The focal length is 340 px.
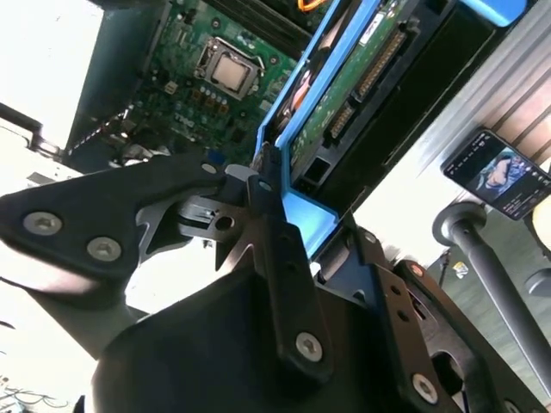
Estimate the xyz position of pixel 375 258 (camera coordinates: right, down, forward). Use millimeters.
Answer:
(34, 18, 113)

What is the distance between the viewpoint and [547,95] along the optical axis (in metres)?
0.420

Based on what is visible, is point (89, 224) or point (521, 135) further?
point (521, 135)

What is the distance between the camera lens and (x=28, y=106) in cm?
28.8

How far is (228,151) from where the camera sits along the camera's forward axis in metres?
0.458

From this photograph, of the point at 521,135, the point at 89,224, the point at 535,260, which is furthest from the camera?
the point at 535,260

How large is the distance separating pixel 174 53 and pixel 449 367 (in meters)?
0.409

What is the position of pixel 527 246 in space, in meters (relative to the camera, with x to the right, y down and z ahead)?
(1.182, 0.196, 1.575)

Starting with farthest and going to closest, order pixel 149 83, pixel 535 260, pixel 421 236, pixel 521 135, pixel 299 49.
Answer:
pixel 535 260 → pixel 421 236 → pixel 521 135 → pixel 149 83 → pixel 299 49

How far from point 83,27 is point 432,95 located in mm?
266

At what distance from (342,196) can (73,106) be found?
0.875 ft

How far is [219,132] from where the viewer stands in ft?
1.454

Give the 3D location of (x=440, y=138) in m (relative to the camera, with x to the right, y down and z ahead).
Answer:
(0.222, -0.089, 0.454)

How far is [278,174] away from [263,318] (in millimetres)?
72

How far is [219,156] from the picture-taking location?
1.488 feet

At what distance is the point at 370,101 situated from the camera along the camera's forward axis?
4.23 inches

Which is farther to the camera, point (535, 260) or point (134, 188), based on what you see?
point (535, 260)

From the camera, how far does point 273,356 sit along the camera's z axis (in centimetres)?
6.3

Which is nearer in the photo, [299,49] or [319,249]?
[319,249]

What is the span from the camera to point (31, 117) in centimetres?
29.3

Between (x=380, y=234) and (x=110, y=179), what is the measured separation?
19.83 inches

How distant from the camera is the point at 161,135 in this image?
0.401 metres

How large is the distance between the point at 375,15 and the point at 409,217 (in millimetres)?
446
